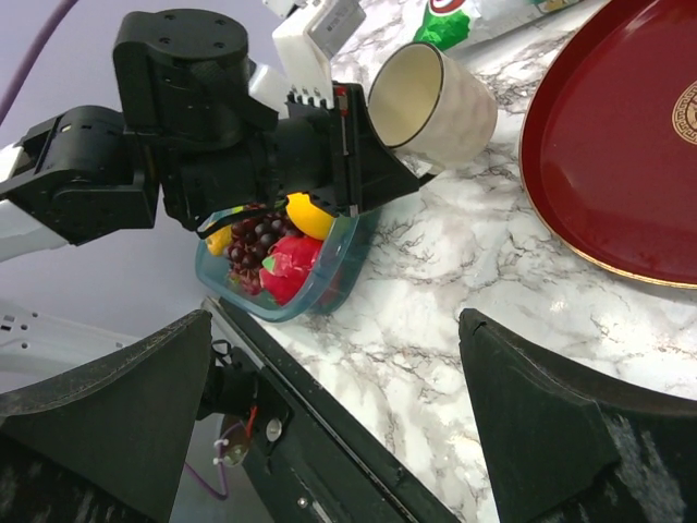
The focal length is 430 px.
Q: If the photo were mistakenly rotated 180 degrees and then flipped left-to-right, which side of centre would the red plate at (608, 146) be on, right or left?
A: right
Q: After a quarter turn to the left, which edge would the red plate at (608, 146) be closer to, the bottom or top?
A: top
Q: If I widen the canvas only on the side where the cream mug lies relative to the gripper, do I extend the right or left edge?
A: right
